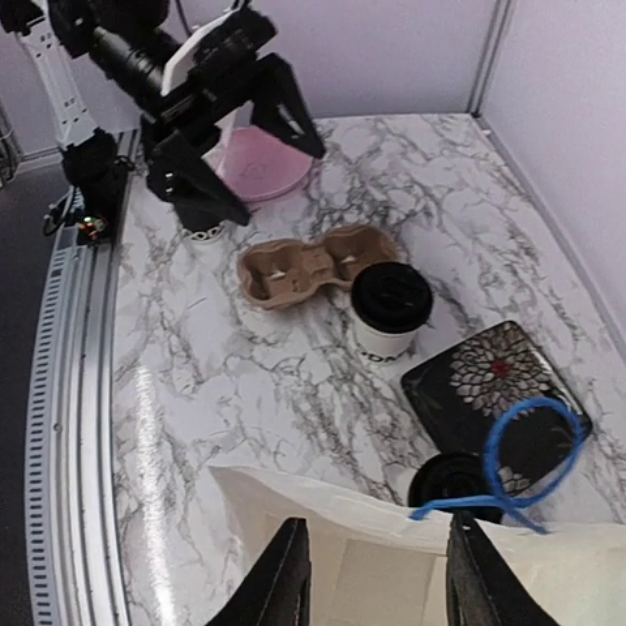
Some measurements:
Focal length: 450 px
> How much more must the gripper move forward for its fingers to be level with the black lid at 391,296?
Approximately 36.4 centimetres.
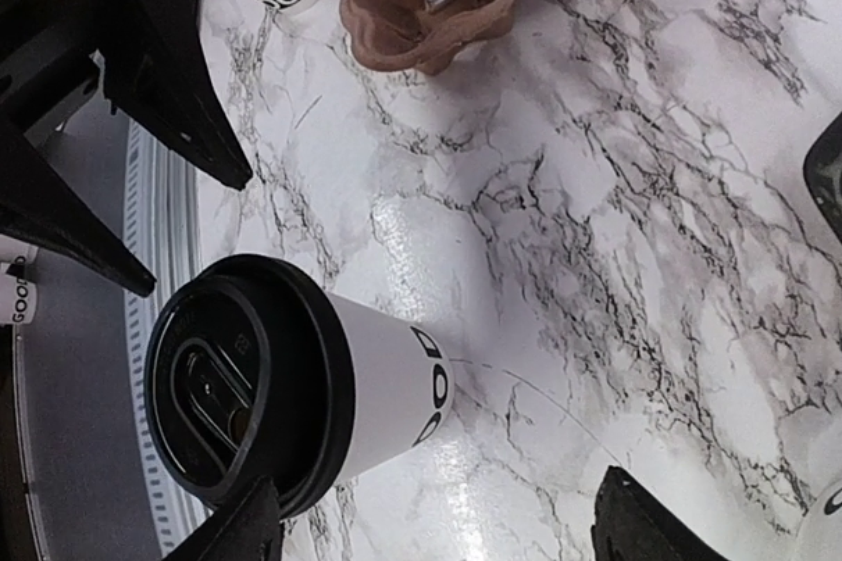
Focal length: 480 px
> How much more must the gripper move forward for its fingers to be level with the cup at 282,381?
Approximately 3.3 centimetres.
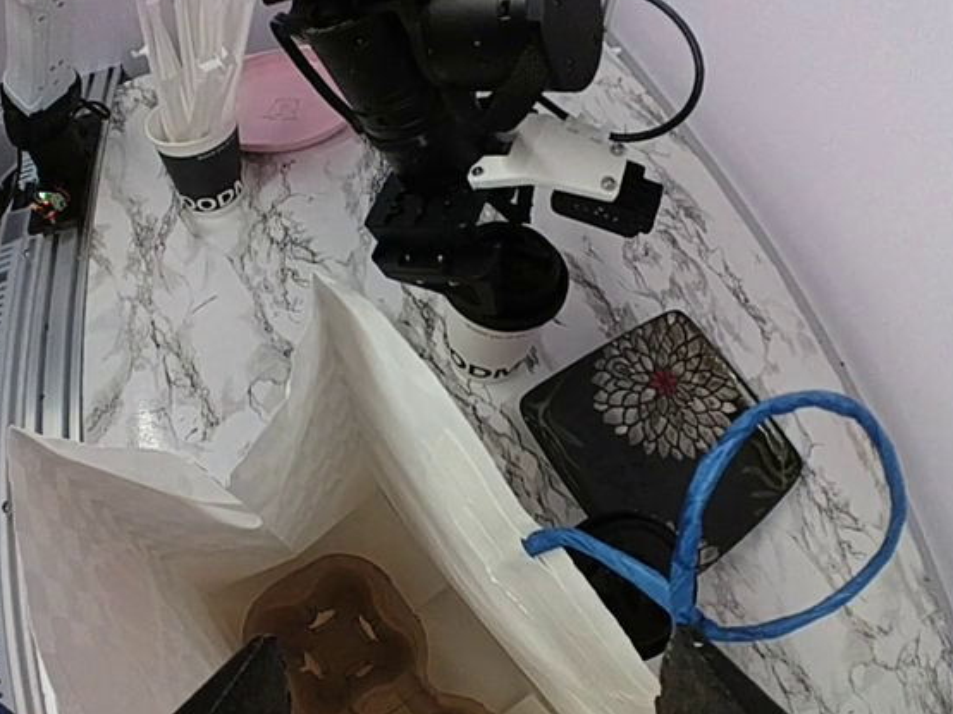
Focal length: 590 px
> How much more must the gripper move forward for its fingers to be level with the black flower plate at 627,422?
Approximately 34.2 centimetres.
